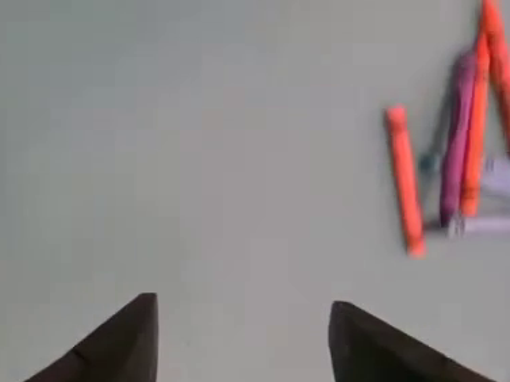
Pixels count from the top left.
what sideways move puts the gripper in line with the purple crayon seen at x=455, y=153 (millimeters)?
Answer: right 120 millimeters
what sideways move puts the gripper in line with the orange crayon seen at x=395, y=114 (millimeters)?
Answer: right 86 millimeters
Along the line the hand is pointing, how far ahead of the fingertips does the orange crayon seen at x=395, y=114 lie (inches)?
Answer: ~5.4 inches
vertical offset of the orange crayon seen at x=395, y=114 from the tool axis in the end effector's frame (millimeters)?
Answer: up 40 millimeters
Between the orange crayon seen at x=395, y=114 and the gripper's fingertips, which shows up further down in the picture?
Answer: the gripper's fingertips
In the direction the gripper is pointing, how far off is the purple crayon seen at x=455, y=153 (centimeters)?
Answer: ~13.6 centimeters
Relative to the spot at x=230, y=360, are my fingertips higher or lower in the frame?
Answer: higher
